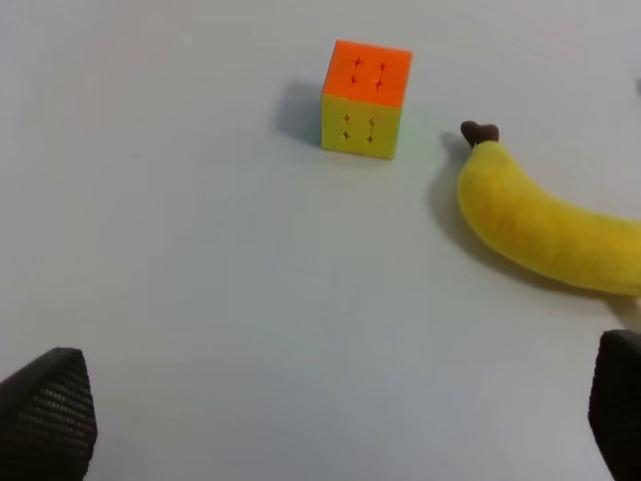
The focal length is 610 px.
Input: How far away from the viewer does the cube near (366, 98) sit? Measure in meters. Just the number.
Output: 0.407
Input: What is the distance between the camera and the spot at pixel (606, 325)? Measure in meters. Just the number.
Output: 0.387
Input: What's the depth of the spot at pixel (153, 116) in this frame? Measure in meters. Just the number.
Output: 0.468
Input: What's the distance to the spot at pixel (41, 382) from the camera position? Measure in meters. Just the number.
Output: 0.101
